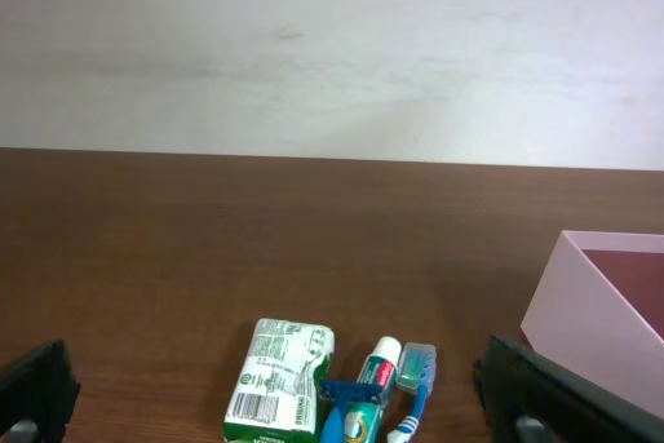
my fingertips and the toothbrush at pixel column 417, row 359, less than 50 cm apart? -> yes
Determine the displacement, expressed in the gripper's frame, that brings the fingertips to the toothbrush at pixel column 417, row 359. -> right by 9.6 cm, down by 14.6 cm, forward by 14.3 cm
